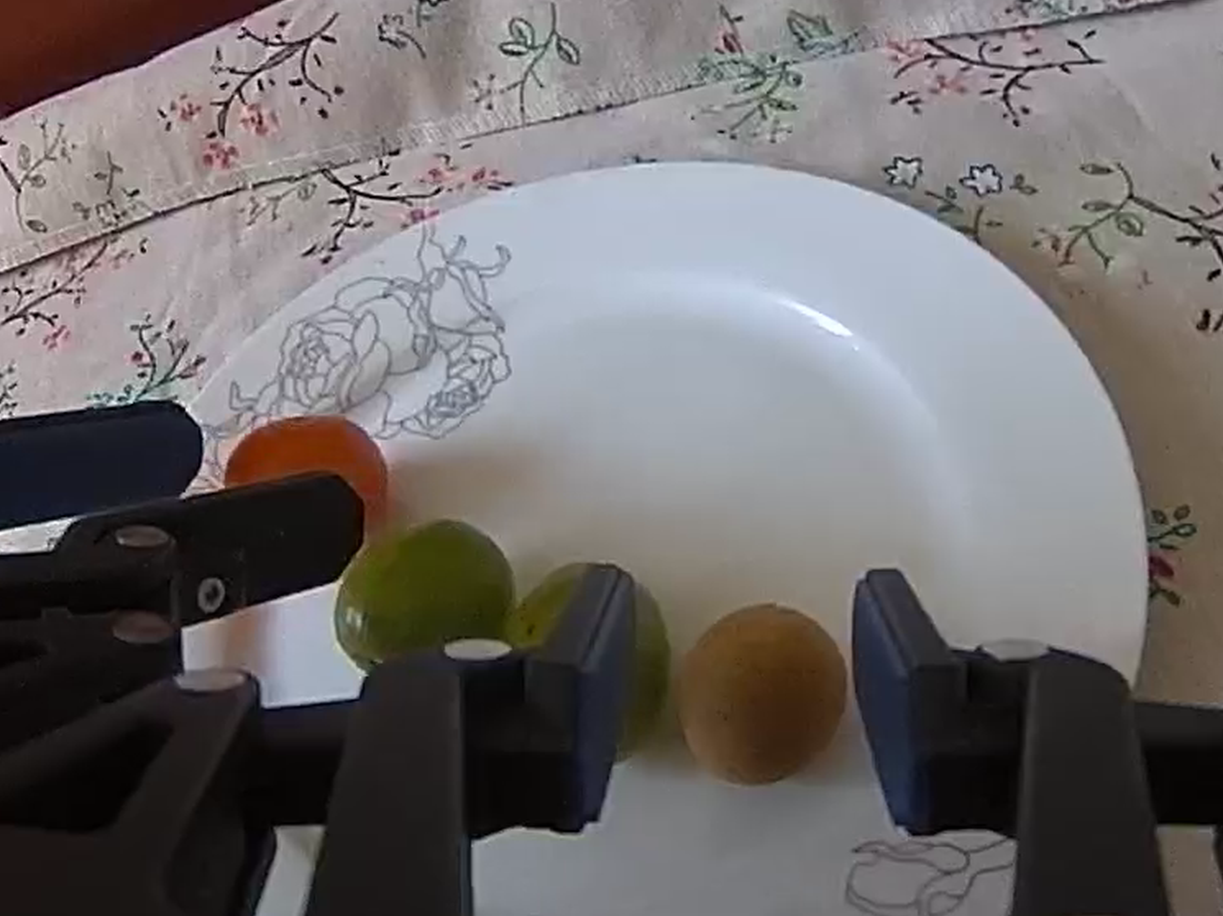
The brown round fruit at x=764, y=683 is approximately 3 cm in width.
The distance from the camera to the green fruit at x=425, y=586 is 20 cm.
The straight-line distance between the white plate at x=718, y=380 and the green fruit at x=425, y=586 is 8 cm.
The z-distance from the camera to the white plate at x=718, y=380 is 25 cm.
